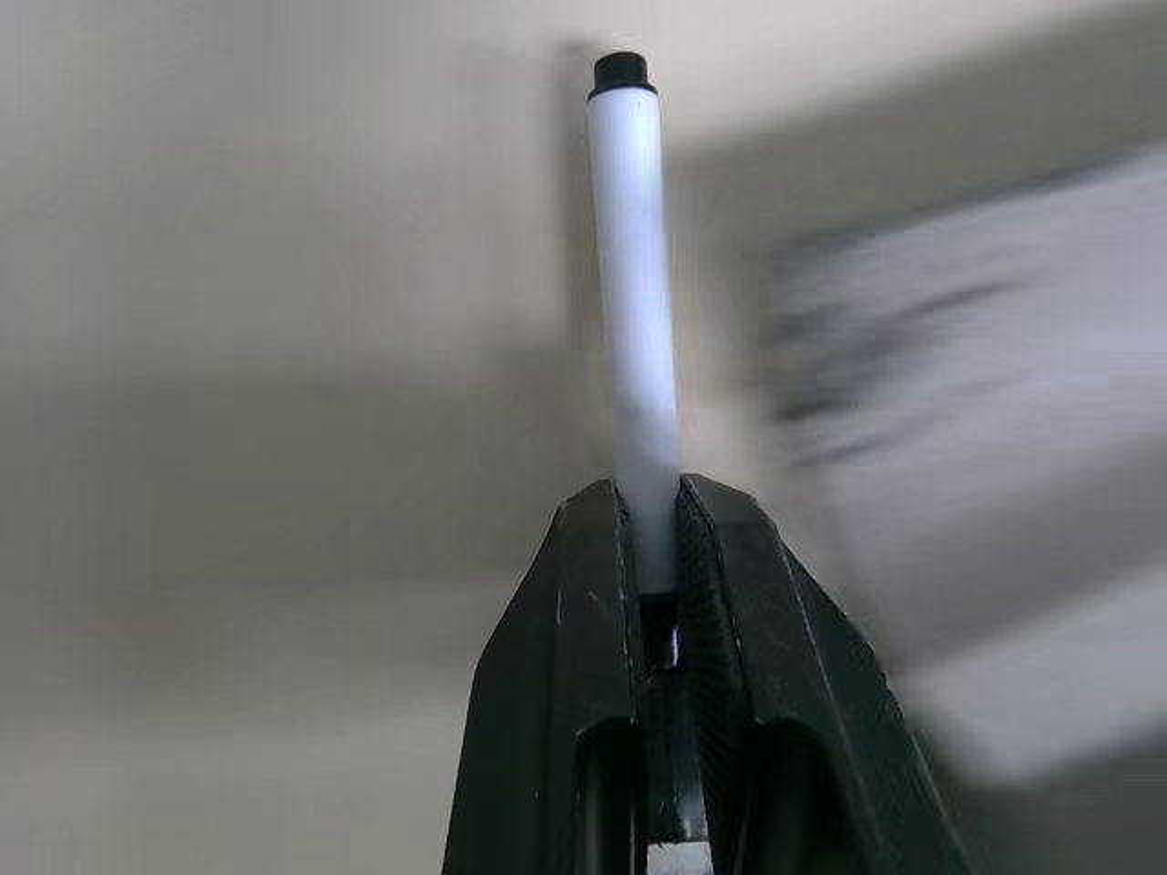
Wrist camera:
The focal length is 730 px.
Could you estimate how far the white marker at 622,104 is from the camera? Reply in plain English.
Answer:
9cm, roughly.
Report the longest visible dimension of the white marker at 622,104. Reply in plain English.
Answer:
Maybe 7cm.
